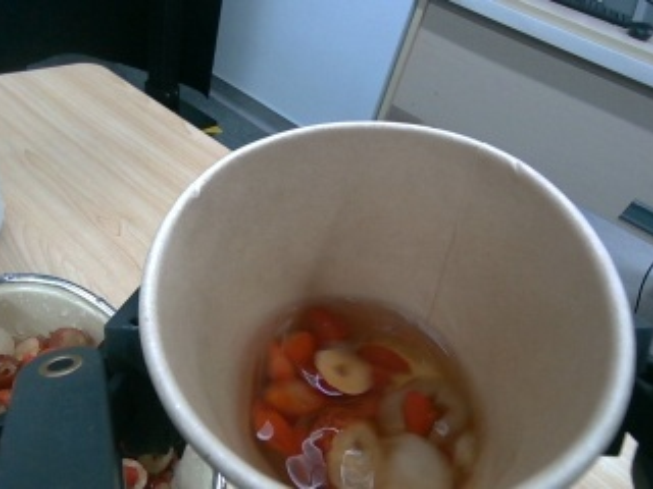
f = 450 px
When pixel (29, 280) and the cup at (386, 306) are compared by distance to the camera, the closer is the cup at (386, 306).
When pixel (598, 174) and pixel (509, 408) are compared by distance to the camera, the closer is pixel (509, 408).
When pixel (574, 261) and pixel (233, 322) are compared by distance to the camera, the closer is pixel (574, 261).
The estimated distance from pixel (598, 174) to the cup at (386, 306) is 133.7 centimeters.
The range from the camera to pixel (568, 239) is 8.0 centimeters.
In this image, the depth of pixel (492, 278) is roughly 10.0 centimeters.
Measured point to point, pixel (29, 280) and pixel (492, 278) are 18.0 centimeters apart.
